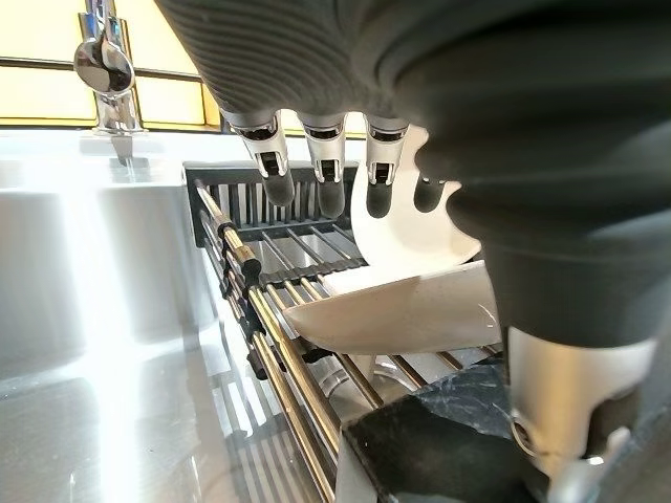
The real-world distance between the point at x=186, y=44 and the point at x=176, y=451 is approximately 34.1 cm.
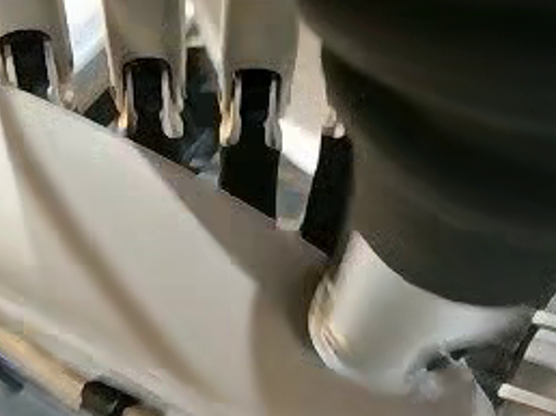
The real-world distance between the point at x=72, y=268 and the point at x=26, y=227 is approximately 1.0 cm.
